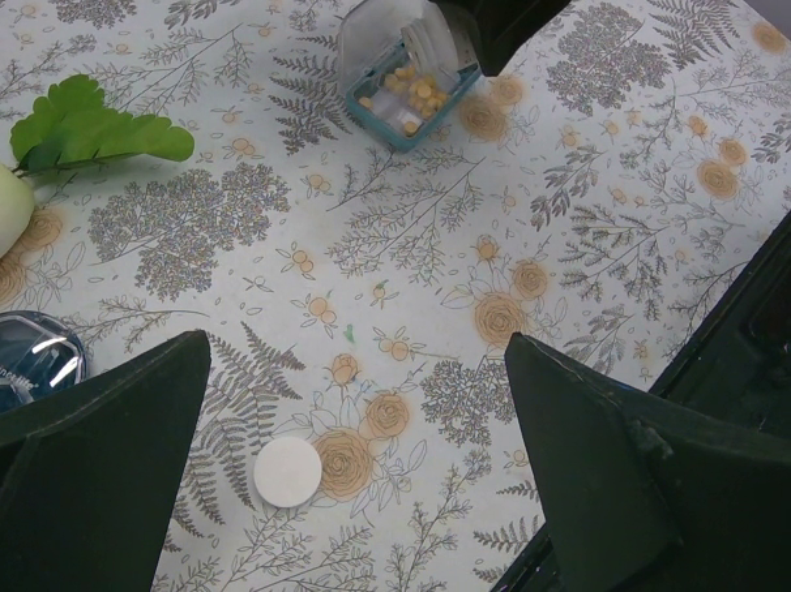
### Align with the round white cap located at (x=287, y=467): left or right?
Left.

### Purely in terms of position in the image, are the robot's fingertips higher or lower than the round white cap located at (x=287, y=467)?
Higher.

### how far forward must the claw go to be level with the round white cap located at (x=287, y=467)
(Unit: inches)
1.0 inches.

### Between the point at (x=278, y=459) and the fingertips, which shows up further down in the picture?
The point at (x=278, y=459).

